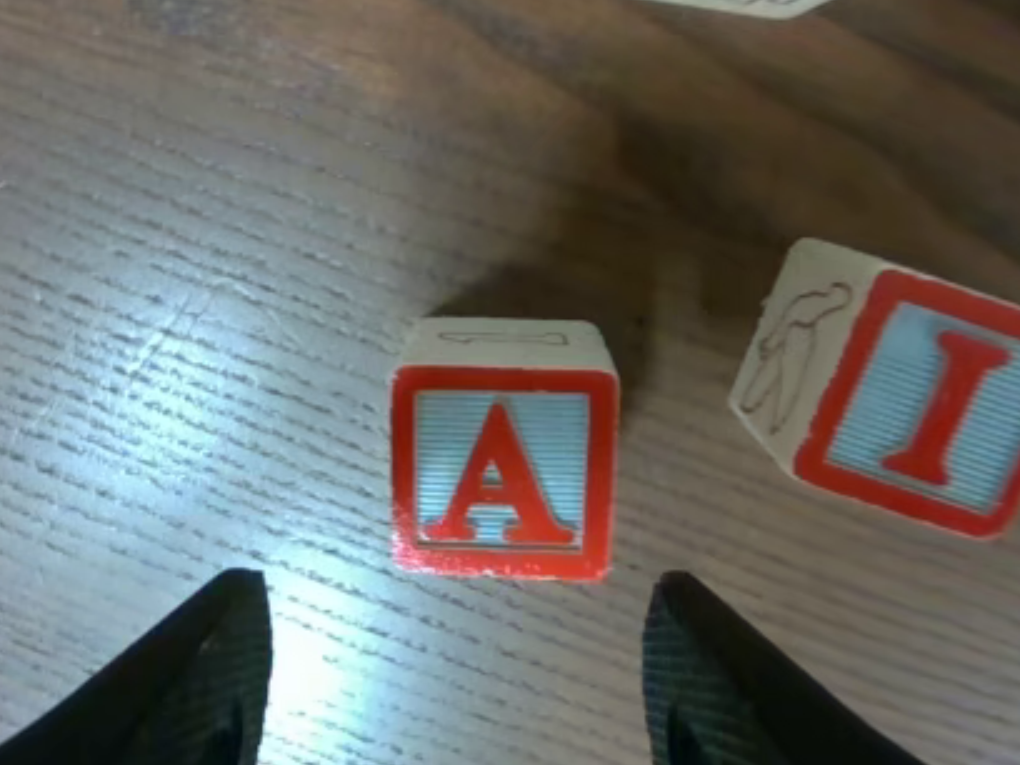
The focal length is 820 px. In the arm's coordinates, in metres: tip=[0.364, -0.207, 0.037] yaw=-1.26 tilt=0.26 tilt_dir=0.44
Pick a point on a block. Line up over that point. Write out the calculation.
Block: at (906, 388)
Where the gripper would land: (445, 559)
Error right in the picture ≈ 0.057 m
Error up in the picture ≈ 0.025 m
Picture right, in the arm's axes = (cos(yaw), sin(yaw)) = (cos(-1.26), sin(-1.26)) = (0.306, -0.952)
Picture up, in the arm's axes = (-sin(yaw), cos(yaw)) = (0.952, 0.306)
Move = error right × picture right + error up × picture up = 0.057 × (0.306, -0.952) + 0.025 × (0.952, 0.306) = (0.041, -0.047) m
Target = tip + move = (0.364, -0.207) + (0.041, -0.047) = (0.405, -0.254) m
Distance to move = √(0.041² + (-0.047)²) = 0.062 m
Lined up before moving (within 0.02 m)? 0.062 ≥ 0.02, so no
